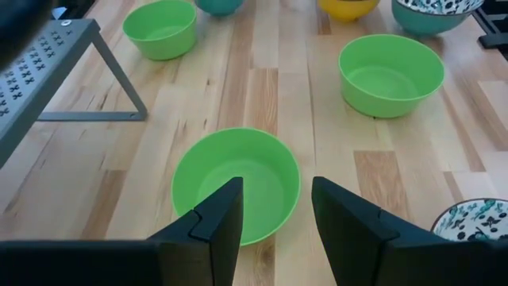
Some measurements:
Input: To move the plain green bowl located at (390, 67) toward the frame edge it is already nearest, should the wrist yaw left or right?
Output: left
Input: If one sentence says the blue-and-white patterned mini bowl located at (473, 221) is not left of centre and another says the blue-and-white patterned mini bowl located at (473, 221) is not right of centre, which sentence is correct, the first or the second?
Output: the first
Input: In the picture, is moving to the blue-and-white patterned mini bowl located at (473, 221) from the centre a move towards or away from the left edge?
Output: away from
